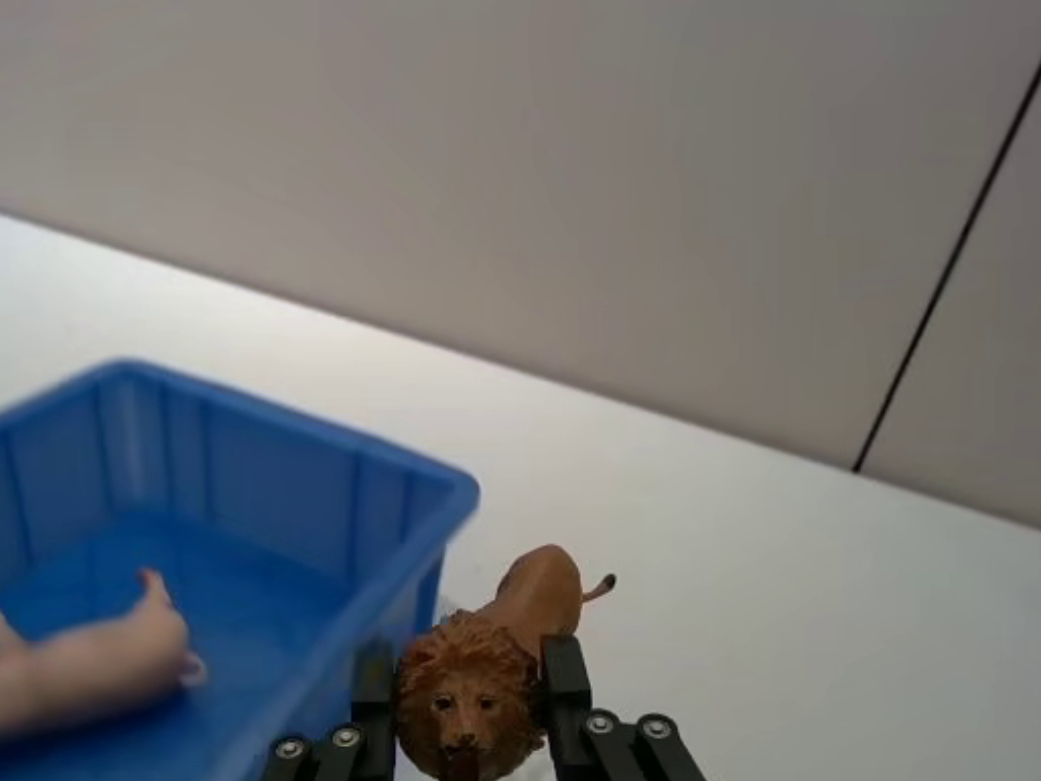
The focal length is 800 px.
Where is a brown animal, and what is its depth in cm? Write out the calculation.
Position in the image: (481, 678)
Edge pixels: (436, 624), (539, 716)
Span in the image = sqrt((539 - 436)^2 + (716 - 624)^2) = 138 px
Real span: about 2.7 cm
Distance = focal length * real span / span in the image = 800 * 2.7 / 138 = 15.7 cm
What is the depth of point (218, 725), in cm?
28.0
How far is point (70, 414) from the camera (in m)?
0.33
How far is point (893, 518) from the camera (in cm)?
45.3
